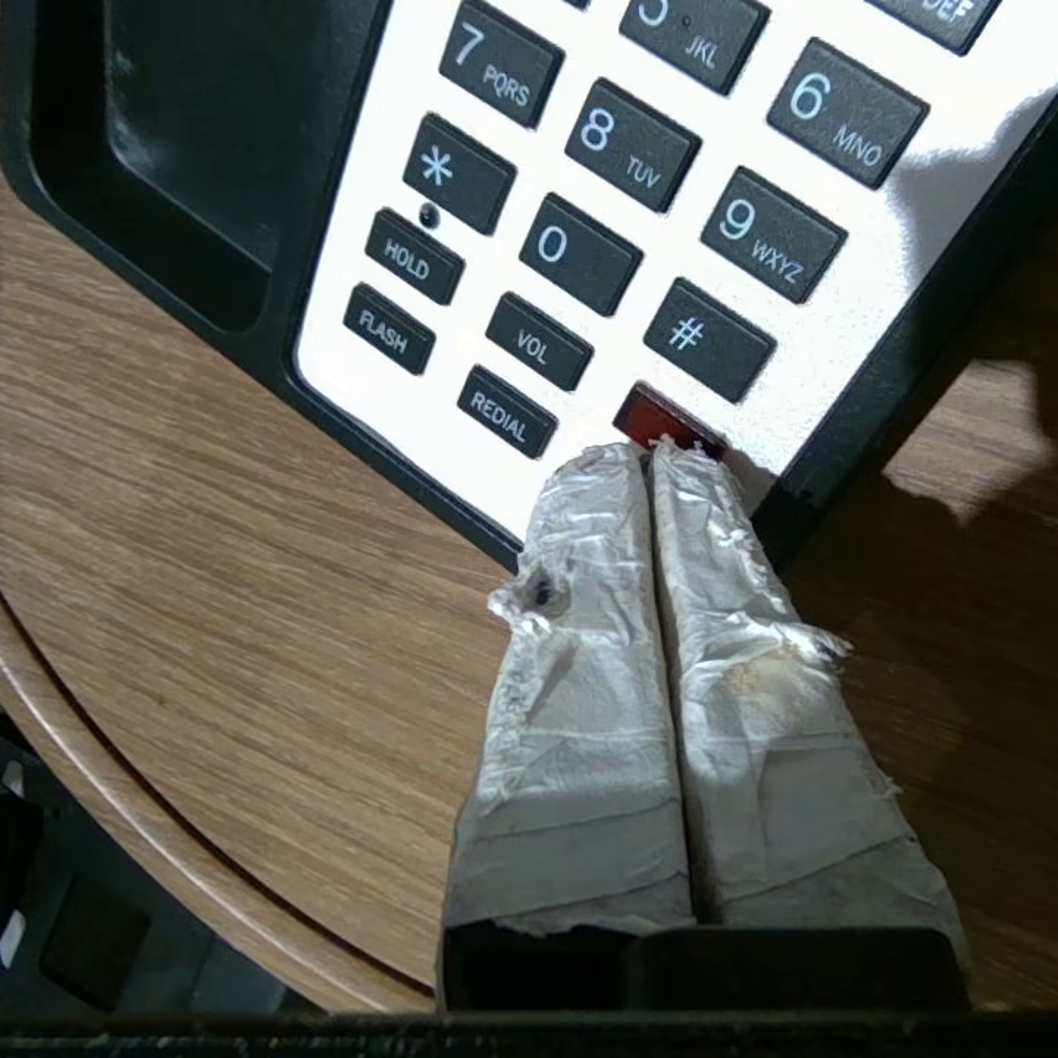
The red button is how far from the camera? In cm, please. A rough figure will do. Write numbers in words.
Twelve centimetres
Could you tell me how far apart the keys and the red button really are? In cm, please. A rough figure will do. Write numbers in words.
Two centimetres
